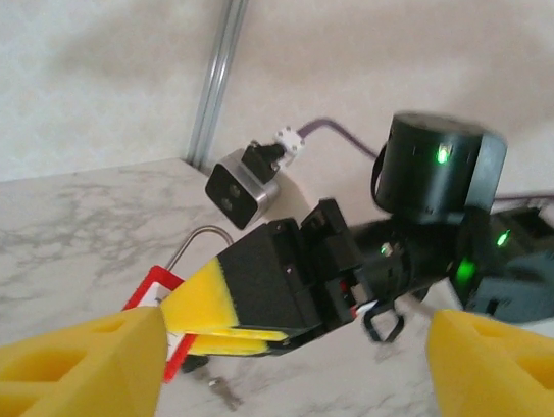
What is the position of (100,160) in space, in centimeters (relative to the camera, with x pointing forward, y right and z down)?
(76.8, -33.4, -9.0)

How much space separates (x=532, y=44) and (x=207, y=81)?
0.61 meters

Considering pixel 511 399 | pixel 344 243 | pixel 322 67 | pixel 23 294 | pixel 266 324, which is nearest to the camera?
pixel 511 399

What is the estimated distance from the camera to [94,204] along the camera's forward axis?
2.173 ft

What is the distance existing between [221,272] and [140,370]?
11.1cm

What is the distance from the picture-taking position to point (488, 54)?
60.0cm

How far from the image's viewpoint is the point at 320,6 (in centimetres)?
72.9

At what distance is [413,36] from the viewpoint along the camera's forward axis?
25.69 inches

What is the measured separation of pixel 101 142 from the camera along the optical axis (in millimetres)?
749

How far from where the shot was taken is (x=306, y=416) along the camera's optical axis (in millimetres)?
435

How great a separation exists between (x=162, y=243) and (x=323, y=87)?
16.26 inches

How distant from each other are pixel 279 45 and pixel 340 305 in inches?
27.55

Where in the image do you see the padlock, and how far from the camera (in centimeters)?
(153, 286), 20.5 centimeters

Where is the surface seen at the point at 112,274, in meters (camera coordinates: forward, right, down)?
(0.535, -0.217, 0.087)

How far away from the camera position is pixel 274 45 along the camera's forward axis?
0.80 meters

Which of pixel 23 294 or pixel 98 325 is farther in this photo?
pixel 23 294

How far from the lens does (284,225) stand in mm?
223

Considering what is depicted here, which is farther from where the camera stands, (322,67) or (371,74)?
(322,67)
